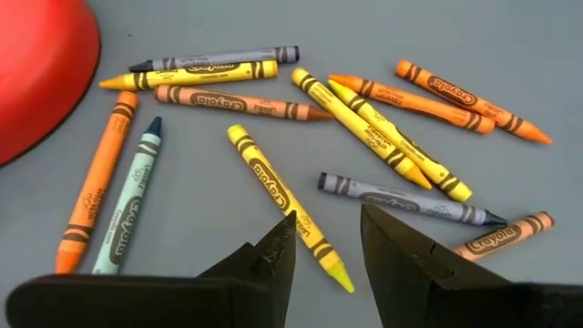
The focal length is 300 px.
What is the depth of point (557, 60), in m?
0.18
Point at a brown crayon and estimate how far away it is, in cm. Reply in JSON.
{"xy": [168, 94], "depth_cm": 14.9}
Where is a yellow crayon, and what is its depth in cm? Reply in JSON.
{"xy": [324, 253], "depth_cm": 12.4}
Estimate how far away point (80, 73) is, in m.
0.15
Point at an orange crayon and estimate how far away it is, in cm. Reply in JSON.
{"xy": [519, 127], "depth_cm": 15.7}
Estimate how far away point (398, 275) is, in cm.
7.3
